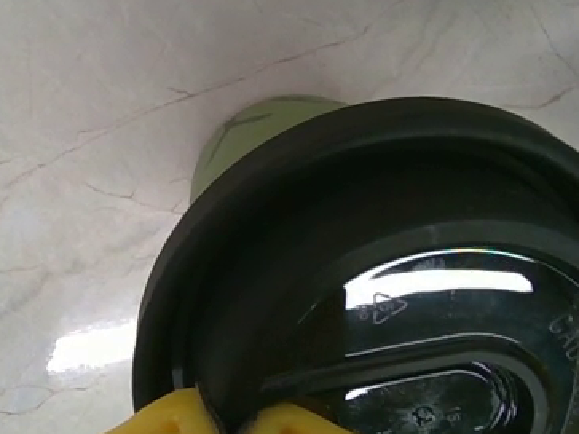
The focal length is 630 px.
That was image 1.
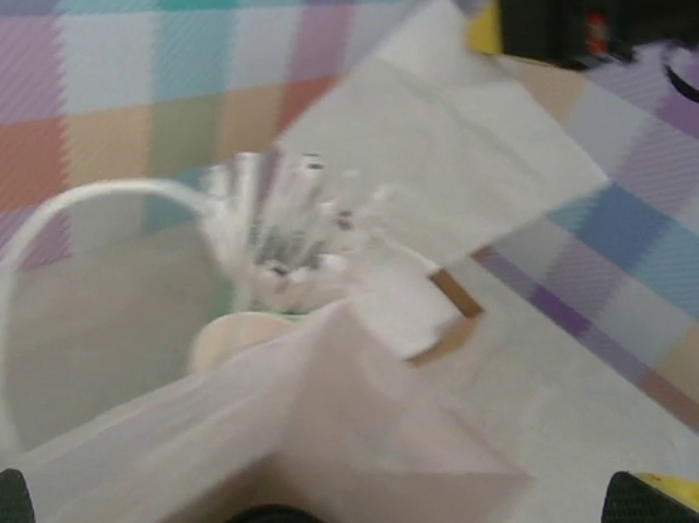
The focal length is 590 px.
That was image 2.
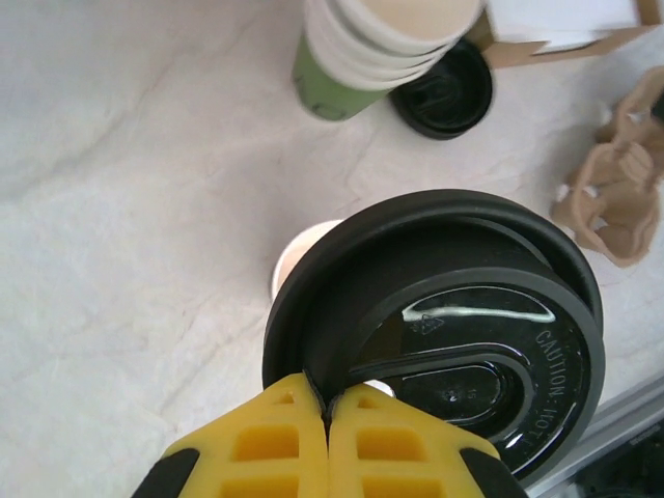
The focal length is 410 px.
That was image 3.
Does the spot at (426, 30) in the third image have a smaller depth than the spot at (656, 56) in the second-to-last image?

yes

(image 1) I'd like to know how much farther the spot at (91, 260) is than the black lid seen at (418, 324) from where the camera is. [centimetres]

12 cm

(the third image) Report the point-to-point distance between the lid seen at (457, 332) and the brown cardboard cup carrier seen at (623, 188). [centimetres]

43 cm

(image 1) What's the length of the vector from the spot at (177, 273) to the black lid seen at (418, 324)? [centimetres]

3 cm

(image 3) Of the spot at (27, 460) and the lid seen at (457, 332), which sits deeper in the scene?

the spot at (27, 460)

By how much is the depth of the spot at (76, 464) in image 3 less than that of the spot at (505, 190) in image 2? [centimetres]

15 cm

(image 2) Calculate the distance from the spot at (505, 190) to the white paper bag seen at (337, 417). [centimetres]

23 cm

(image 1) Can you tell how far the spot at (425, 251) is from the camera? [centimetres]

8 cm

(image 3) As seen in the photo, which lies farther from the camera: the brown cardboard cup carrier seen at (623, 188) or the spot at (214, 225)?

the brown cardboard cup carrier seen at (623, 188)

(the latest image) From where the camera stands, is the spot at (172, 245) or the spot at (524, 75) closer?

the spot at (172, 245)

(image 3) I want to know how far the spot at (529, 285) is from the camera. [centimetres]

8 cm

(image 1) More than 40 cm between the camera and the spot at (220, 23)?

no

